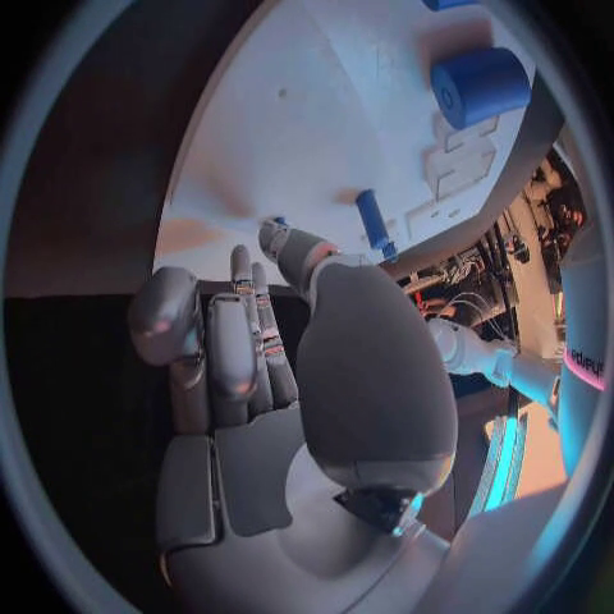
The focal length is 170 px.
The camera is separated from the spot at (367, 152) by 10.0 cm.
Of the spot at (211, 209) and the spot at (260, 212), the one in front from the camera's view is the spot at (211, 209).
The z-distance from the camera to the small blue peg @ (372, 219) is 12.2 cm.
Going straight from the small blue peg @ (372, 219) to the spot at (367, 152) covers 4.1 cm.
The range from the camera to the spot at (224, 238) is 14.2 cm.
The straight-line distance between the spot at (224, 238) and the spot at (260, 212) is 4.1 cm.
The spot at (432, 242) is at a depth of 32.1 cm.
